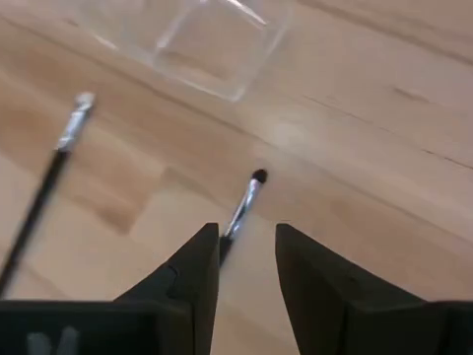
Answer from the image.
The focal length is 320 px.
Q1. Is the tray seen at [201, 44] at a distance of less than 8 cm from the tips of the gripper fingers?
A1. No

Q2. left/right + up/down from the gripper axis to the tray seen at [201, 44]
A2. The gripper should go 1.9 cm to the left and 6.3 cm up.

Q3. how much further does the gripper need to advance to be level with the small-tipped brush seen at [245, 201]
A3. That'd be 4.8 cm.

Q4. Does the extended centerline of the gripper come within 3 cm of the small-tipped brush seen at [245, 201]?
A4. Yes

